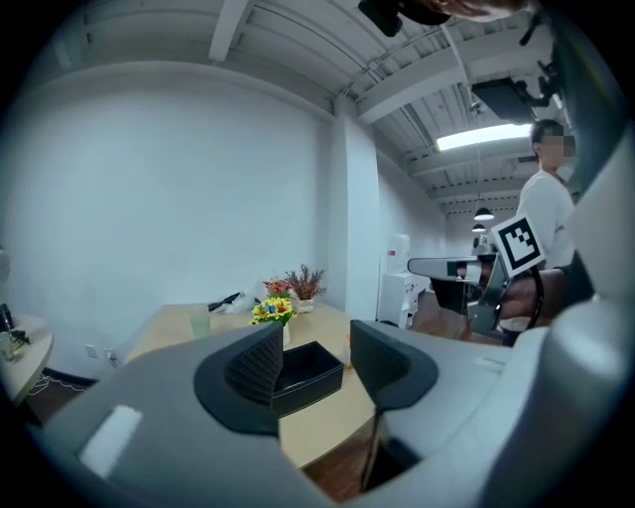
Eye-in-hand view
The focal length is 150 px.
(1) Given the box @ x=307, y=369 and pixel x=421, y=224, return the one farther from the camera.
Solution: pixel x=421, y=224
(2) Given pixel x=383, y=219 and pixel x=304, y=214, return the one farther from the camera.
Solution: pixel x=383, y=219
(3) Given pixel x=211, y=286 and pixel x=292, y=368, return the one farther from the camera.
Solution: pixel x=211, y=286
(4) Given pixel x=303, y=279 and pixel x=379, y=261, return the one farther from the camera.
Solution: pixel x=379, y=261
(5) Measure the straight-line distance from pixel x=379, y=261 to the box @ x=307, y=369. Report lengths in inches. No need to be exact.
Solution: about 54 inches
